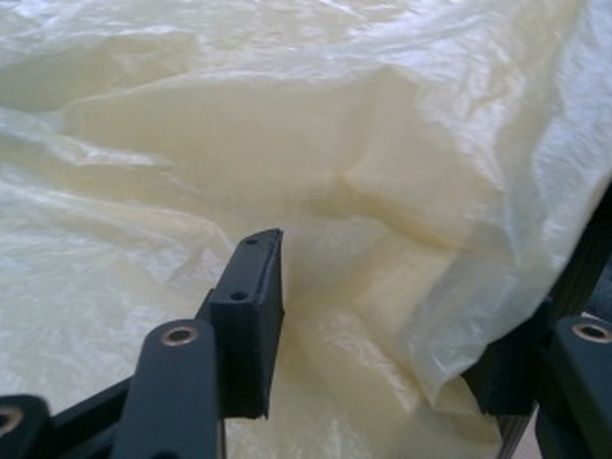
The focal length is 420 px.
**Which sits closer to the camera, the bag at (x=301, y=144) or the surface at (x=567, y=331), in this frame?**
The surface at (x=567, y=331).

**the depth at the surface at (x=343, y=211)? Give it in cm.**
~11.0 centimetres.

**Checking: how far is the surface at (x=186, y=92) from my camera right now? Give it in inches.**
~6.3 inches.

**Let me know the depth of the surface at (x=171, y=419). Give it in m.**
~0.051 metres.

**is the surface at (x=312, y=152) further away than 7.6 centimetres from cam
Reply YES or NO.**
YES.

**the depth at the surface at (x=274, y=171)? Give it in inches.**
~5.2 inches.

